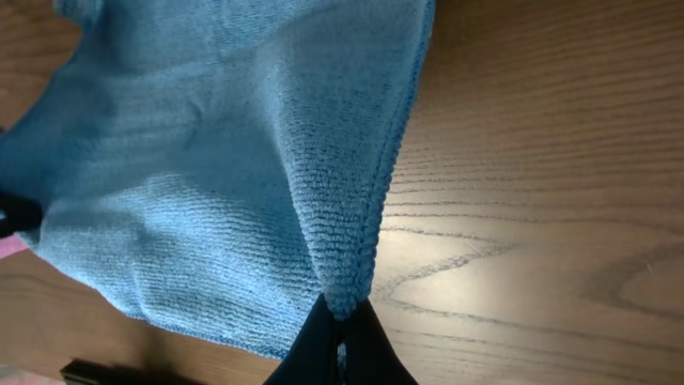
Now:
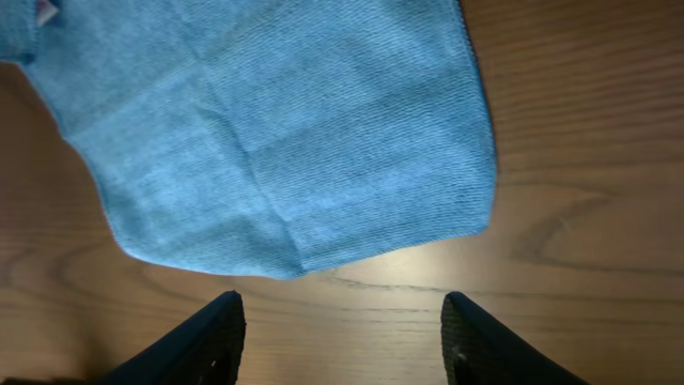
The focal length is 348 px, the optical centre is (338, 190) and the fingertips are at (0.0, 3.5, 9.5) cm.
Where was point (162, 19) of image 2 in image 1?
[208, 19]
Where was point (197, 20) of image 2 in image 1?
[234, 28]
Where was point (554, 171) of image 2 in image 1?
[637, 210]
